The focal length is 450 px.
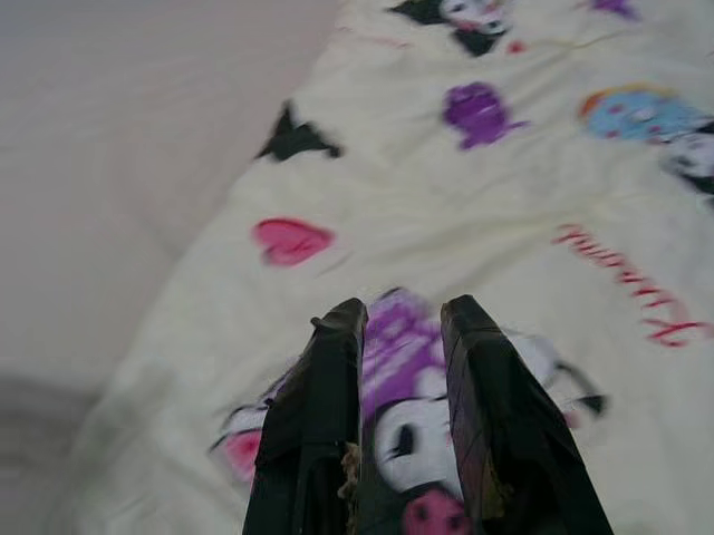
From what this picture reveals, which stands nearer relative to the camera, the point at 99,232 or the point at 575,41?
the point at 99,232

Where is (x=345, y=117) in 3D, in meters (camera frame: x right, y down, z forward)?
(-0.012, -0.171, 0.538)

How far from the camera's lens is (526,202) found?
0.46m

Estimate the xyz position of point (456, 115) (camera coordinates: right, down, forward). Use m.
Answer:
(0.122, -0.176, 0.546)

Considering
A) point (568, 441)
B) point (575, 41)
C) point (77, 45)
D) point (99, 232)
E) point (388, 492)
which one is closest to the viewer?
point (568, 441)

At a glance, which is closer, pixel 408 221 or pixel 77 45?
pixel 408 221

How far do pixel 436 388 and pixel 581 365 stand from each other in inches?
4.35

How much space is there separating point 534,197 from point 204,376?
14.00 inches

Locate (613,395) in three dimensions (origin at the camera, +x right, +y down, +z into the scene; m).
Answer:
(0.182, 0.094, 0.319)

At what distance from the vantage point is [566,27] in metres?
0.68

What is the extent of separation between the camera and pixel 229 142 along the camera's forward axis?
613 mm

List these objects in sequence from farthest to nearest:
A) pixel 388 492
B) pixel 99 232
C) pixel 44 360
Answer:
pixel 99 232 → pixel 44 360 → pixel 388 492

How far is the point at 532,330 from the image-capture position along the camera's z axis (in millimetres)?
350

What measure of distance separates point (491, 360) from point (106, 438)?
0.35 metres

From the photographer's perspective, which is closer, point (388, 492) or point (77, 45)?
point (388, 492)

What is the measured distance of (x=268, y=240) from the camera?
408 mm

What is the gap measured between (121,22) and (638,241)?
3.216ft

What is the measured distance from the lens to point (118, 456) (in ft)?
1.08

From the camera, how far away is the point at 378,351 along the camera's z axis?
0.34 metres

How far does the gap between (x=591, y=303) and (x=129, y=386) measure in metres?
0.37

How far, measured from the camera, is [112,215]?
53.8 cm

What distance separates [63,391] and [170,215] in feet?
0.70

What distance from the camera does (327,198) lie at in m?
0.45
